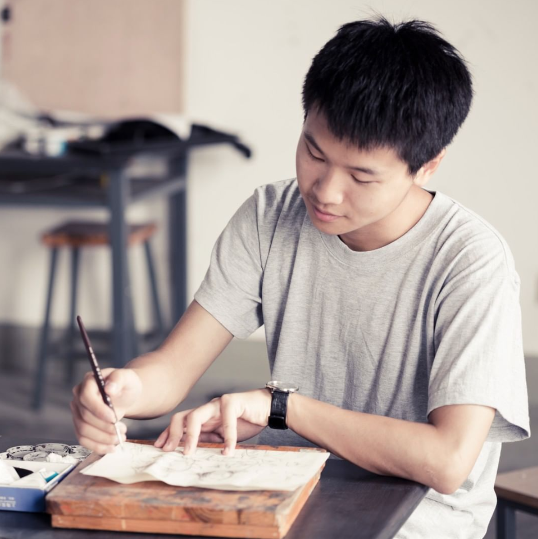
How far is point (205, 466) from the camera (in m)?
2.097
